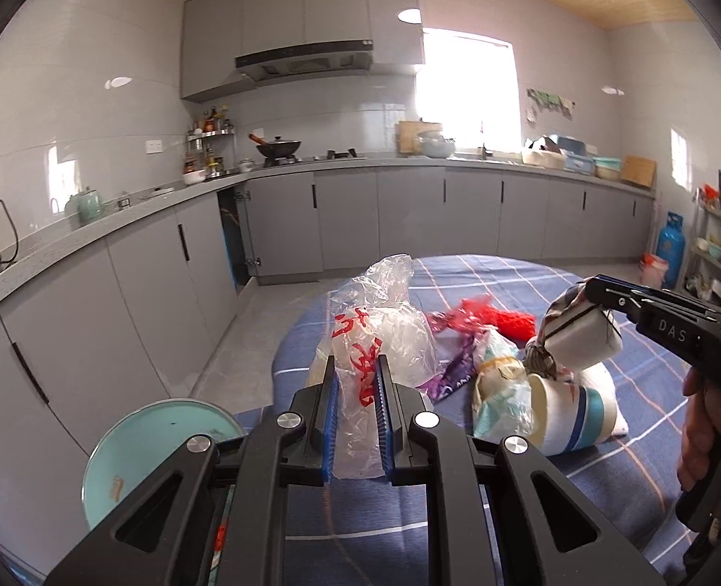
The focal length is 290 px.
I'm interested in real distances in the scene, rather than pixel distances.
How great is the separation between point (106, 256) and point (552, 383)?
0.921 meters

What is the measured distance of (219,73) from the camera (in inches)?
58.17

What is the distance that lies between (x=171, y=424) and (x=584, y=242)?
2.776 meters

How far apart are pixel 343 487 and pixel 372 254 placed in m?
1.789

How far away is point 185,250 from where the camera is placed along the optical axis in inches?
39.28

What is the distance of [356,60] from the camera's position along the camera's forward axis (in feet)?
5.422

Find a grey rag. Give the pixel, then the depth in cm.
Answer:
(552, 315), 20.9 cm

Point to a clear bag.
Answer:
[378, 327]

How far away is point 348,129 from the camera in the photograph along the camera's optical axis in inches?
80.34

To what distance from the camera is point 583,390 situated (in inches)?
7.21

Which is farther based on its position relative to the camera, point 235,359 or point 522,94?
point 522,94

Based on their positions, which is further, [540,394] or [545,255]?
[545,255]

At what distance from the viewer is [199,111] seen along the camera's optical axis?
1824 mm

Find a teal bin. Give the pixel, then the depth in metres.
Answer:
[131,446], 0.240 metres

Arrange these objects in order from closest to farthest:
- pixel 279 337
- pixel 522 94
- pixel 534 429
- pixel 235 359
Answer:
1. pixel 534 429
2. pixel 235 359
3. pixel 279 337
4. pixel 522 94

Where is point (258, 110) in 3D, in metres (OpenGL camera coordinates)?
(-0.804, 1.457, -1.916)

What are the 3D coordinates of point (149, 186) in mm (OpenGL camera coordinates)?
(-1291, 655, -1370)

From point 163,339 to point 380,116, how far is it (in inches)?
83.01

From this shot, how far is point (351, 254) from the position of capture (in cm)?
191.9

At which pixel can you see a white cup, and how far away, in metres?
(585, 339), 0.178 metres

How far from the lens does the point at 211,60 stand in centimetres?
141.1
